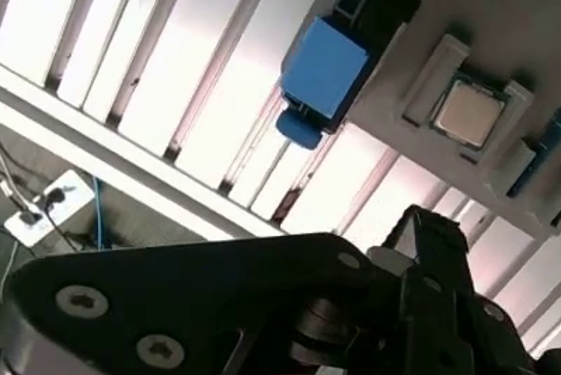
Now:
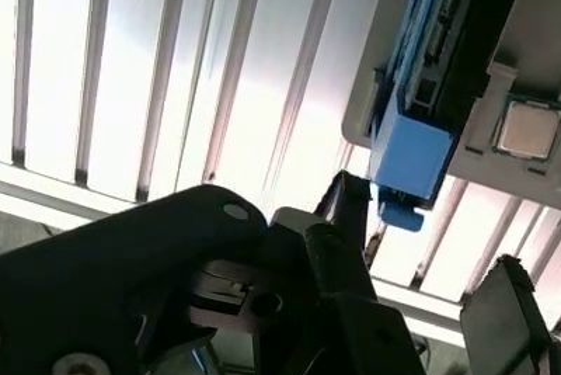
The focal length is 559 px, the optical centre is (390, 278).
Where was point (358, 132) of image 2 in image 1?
hidden
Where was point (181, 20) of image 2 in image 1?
out of view
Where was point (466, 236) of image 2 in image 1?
[387, 211]
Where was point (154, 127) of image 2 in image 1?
[83, 11]
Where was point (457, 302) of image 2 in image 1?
hidden
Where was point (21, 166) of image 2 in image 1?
out of view
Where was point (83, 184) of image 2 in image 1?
out of view
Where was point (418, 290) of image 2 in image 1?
hidden
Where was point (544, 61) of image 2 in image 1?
[499, 48]
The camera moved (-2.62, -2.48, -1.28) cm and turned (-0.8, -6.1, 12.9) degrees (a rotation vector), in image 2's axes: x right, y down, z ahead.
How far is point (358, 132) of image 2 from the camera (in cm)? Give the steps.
Match in image 1: hidden, so can't triangulate
Depth ≈ 34.8 cm
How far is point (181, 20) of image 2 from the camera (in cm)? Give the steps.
Match in image 1: out of view, so can't triangulate
Depth ≈ 32.2 cm
